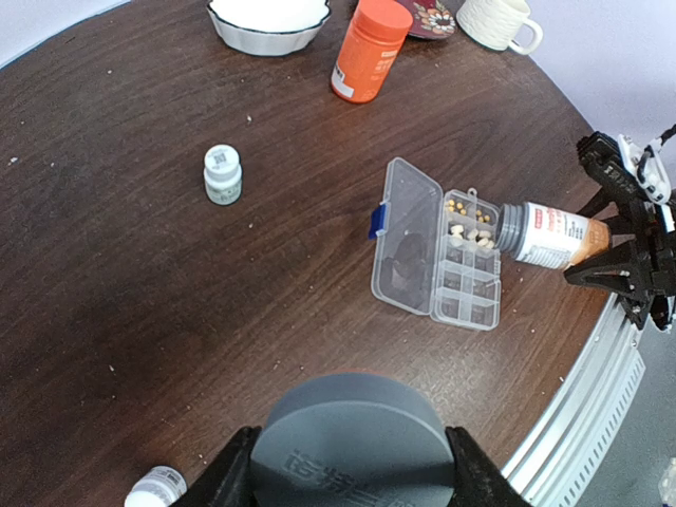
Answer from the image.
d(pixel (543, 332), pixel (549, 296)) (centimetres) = 4
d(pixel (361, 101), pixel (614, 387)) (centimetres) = 46
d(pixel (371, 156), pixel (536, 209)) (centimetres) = 16
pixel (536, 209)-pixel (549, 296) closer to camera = pixel (536, 209)
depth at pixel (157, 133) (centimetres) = 28
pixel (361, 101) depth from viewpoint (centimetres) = 35
